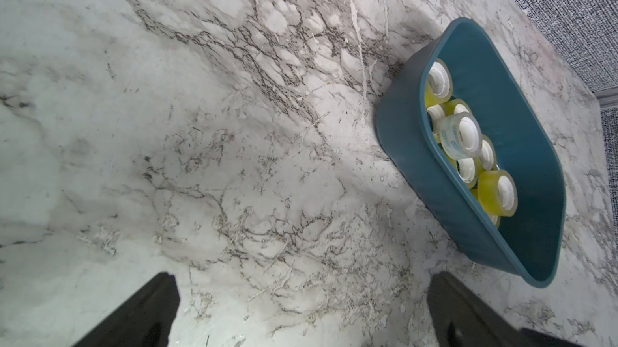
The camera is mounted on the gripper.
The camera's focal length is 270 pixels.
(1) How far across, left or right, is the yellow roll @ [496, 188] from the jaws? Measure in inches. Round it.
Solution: Approximately 8 inches right.
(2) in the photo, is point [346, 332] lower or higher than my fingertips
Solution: In the photo, point [346, 332] appears lower than the fingertips.
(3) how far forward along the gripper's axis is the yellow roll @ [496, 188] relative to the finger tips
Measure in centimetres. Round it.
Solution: Still 17 centimetres.
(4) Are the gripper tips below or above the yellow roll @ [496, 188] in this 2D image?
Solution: In the 2D image, the gripper tips are below the yellow roll @ [496, 188].
